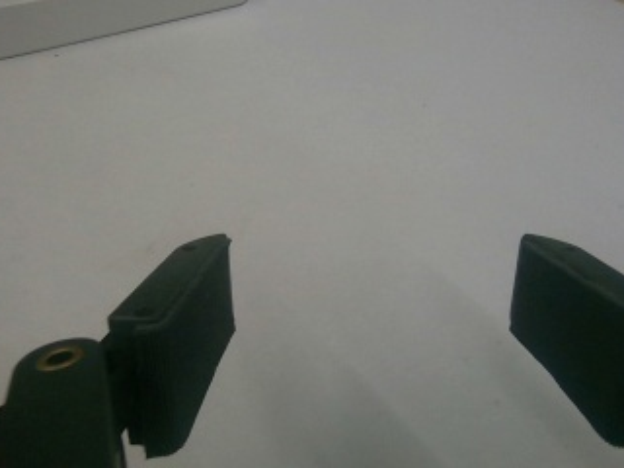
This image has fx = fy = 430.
Prompt: I'm checking: pixel (x=254, y=80) further than 100 millimetres from the camera? Return JSON.
Response: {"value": true}

Prompt: What's the distance between pixel (x=418, y=404) and pixel (x=147, y=400) (millimetres)? Return JSON.
Response: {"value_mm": 94}

Prompt: Check which of pixel (x=147, y=400) and pixel (x=231, y=437) is farther from the camera. Return JSON.
Response: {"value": "pixel (x=231, y=437)"}

